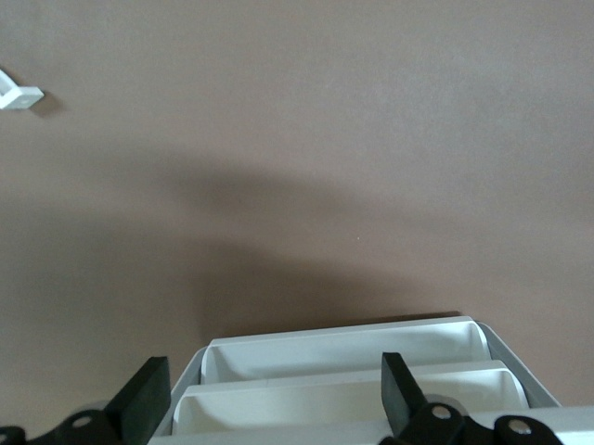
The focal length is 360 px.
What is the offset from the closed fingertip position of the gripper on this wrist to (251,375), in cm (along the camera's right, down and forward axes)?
(-3.7, 8.0, 18.0)

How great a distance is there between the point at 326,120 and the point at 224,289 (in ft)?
0.607

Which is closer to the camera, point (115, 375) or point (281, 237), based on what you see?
point (281, 237)

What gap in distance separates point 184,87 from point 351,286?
0.233 metres

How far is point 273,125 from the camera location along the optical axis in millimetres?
311

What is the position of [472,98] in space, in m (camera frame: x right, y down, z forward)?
(0.144, -0.107, 0.297)

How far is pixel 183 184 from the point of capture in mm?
327

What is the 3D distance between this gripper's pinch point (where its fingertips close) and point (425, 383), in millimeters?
154

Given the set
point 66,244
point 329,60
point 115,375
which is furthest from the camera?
point 115,375

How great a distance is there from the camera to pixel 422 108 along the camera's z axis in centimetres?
30.1

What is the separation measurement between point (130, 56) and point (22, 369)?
0.346 m

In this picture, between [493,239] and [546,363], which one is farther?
[546,363]

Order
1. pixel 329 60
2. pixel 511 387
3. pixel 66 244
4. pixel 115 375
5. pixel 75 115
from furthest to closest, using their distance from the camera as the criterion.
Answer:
pixel 115 375 → pixel 66 244 → pixel 75 115 → pixel 329 60 → pixel 511 387

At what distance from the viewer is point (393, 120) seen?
0.304 m

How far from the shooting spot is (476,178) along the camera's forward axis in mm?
313

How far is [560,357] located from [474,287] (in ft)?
0.377

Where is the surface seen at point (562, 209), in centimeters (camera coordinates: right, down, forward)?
(23.2, -1.5, 31.4)

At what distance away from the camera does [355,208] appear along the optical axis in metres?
0.324

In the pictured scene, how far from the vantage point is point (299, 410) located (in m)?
0.278

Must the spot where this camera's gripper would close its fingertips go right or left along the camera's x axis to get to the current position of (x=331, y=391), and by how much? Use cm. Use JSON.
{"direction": "right", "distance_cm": 3.5}

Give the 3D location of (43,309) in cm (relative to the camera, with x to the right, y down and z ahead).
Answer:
(-26.3, 8.5, 36.6)

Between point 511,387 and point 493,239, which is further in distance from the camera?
point 493,239

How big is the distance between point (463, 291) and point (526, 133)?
15.0 centimetres

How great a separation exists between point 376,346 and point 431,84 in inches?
9.20

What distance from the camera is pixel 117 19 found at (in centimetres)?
29.6

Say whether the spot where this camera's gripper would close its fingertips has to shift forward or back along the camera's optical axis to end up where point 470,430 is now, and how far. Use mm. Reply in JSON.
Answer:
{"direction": "back", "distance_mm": 63}

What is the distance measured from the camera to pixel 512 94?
11.60 inches
